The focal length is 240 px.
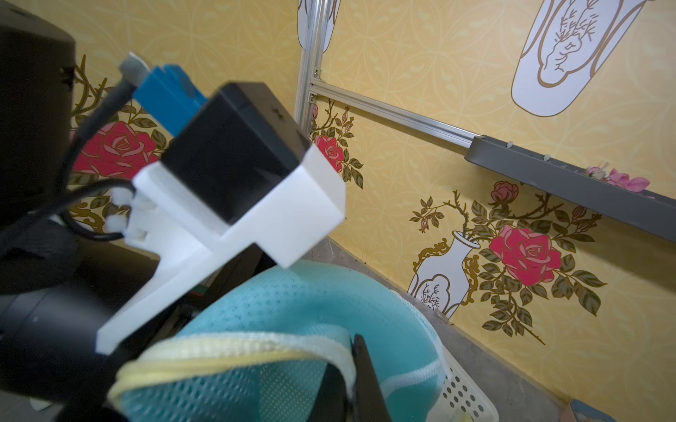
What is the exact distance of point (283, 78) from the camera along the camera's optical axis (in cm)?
63.7

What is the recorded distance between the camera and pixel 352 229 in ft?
2.39

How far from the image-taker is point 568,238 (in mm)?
449

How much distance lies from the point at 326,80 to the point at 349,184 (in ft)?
0.91

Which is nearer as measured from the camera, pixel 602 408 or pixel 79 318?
pixel 79 318

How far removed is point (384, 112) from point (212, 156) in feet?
1.87

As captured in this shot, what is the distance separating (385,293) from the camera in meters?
0.11

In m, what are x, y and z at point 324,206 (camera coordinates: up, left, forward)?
(0.001, 0.006, 0.066)

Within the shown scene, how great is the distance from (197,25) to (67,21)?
0.578 ft

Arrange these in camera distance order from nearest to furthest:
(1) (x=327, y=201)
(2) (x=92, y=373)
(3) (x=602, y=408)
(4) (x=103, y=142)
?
(1) (x=327, y=201) < (2) (x=92, y=373) < (4) (x=103, y=142) < (3) (x=602, y=408)

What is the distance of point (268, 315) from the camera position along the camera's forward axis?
0.272 feet

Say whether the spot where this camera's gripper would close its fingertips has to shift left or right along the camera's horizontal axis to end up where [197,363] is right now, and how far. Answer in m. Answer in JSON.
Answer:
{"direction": "left", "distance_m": 0.043}

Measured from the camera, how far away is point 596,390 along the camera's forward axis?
470mm

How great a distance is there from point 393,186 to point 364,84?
0.26m

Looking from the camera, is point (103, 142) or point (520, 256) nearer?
point (103, 142)

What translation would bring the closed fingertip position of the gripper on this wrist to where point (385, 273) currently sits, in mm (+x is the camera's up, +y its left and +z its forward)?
(-116, -117, 599)

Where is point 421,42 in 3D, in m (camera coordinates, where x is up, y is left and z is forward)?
(0.345, -0.165, 0.517)

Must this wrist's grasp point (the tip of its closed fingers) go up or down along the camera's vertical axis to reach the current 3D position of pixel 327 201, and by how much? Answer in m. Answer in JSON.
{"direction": "up", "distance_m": 0.053}

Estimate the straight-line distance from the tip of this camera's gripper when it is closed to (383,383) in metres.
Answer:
0.03

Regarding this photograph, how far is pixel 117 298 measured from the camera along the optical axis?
0.10 m

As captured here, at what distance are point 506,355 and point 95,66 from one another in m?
0.94

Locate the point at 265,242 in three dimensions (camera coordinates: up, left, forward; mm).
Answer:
(-8, 23, 70)

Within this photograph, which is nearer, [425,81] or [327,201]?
[327,201]

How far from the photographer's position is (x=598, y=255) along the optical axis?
16.92 inches

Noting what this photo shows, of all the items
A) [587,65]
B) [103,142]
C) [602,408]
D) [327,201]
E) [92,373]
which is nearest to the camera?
[327,201]

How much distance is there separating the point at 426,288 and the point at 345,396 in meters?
0.62

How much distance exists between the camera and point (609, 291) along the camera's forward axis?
1.415ft
